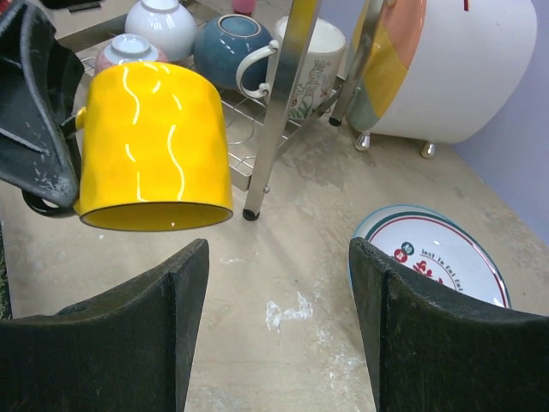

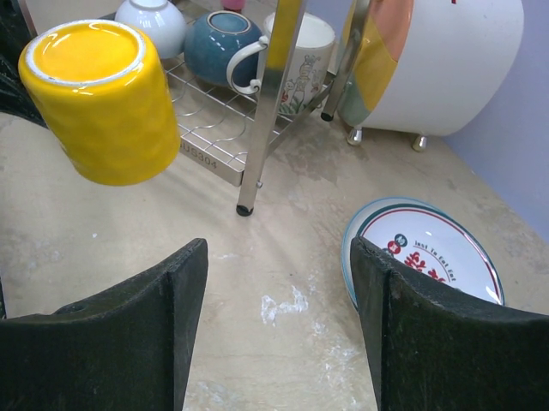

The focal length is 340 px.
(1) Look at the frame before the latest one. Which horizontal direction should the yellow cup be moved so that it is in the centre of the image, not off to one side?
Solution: right
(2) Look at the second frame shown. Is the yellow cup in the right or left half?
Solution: left
